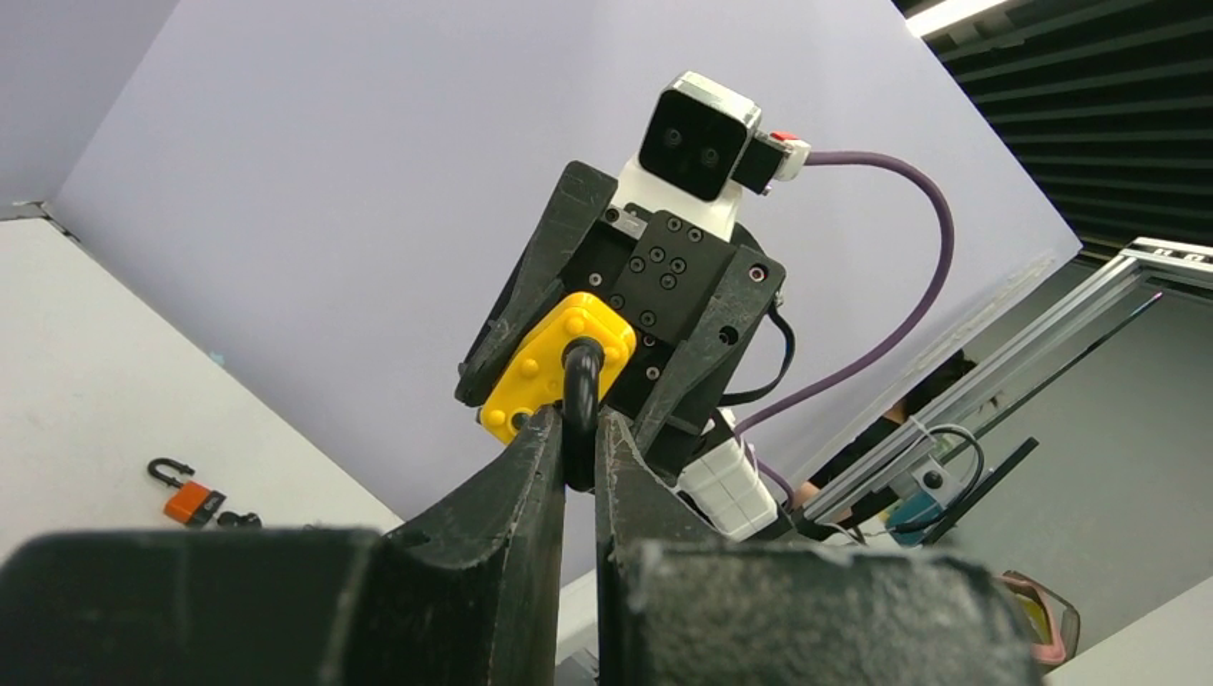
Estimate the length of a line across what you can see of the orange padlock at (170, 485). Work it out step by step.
Real size ≈ 8.7 cm
Edges: (148, 467), (210, 517)
Size in pixels = sqrt((210 - 148)^2 + (517 - 467)^2) = 80 px
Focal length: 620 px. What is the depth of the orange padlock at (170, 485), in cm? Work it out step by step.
Distance = focal length * real size / size in pixels = 620 * 8.7 / 80 = 67.4 cm
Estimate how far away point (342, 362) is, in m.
0.872
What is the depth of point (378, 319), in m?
0.851
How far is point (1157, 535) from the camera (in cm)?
223.9
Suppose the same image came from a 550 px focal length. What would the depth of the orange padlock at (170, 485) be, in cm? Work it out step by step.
Distance = focal length * real size / size in pixels = 550 * 8.7 / 80 = 59.8 cm
